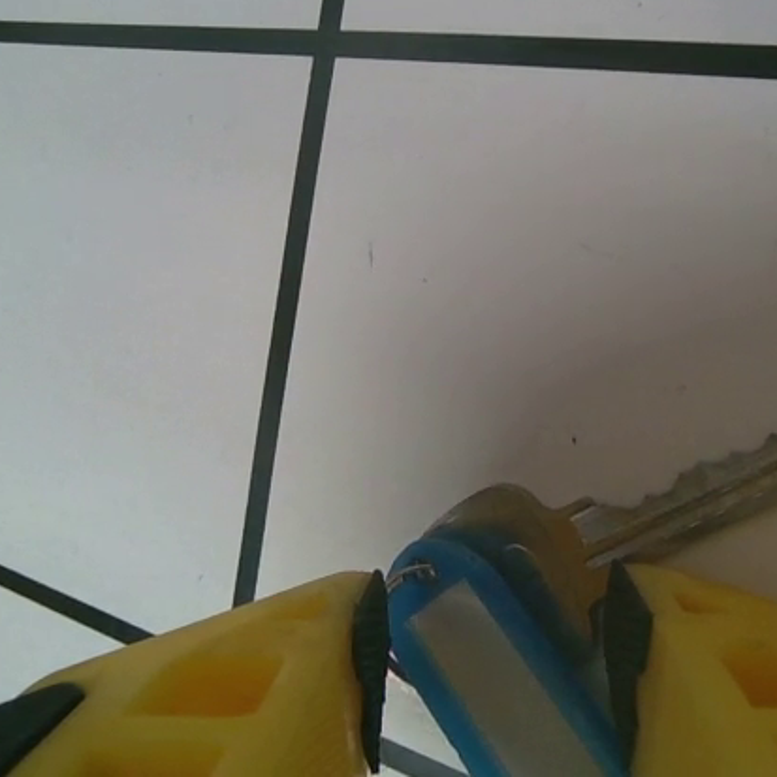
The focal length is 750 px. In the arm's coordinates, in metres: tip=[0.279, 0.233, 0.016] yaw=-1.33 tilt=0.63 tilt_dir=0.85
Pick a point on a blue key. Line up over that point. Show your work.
Blue key: pixel (531, 599)
Spot straight below the gripper: (499, 607)
Gap right in the image ≈ 0.006 m
Gap up in the image ≈ 0.003 m
Image right, in the arm's axes = (cos(yaw), sin(yaw)) = (cos(-1.33), sin(-1.33)) = (0.238, -0.971)
Image up, in the arm's axes = (-sin(yaw), cos(yaw)) = (0.971, 0.238)
Move = gap right · image right + gap up · image up = 0.006 · (0.238, -0.971) + 0.003 · (0.971, 0.238) = (0.004, -0.005) m
Goal = tip + move = (0.279, 0.233) + (0.004, -0.005) = (0.283, 0.228) m
Distance to move = √(0.004² + (-0.005)²) = 0.006 m
Lined up before the move (within 0.02 m)? 0.006 < 0.02, so yes
